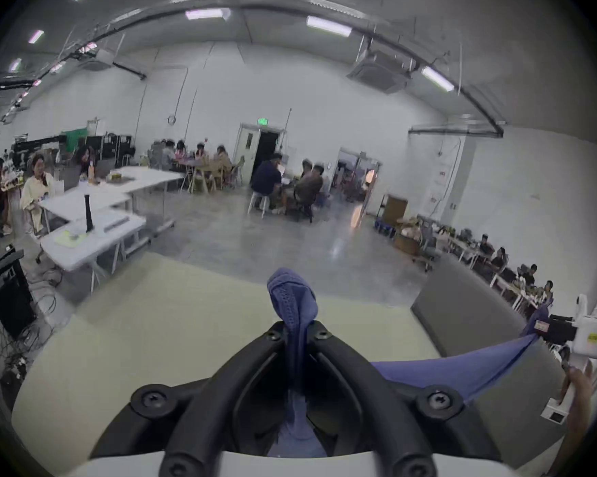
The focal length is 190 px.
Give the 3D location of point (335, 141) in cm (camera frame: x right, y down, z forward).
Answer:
(127.0, -327.4, 598.2)

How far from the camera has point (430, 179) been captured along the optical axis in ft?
21.09

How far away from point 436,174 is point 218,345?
8.64 metres

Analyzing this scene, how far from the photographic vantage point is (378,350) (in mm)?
852

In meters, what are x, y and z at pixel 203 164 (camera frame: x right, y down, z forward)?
(-2.186, -1.700, 3.923)

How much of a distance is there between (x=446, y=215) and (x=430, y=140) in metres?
3.03

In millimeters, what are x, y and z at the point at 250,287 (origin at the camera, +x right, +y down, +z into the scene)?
(-275, 285, 1079)

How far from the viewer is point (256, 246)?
2.59 meters

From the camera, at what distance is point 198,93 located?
490.1cm

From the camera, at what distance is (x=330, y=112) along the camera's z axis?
5576 mm

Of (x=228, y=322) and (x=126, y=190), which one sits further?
(x=126, y=190)

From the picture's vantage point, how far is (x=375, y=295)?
224.6 cm

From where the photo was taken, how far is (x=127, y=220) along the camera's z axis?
858 millimetres

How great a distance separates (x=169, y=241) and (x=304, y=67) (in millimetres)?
6699

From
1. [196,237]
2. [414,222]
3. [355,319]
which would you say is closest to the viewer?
[355,319]

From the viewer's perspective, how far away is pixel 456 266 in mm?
944

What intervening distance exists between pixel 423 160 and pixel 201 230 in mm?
7851

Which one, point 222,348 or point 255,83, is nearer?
point 222,348

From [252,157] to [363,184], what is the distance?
4068 millimetres

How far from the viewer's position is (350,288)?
2.27m

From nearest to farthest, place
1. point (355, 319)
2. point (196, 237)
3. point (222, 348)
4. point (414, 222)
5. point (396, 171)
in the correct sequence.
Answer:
point (222, 348), point (355, 319), point (196, 237), point (414, 222), point (396, 171)

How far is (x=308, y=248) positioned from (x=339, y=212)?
3.42m

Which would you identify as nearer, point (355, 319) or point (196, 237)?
point (355, 319)
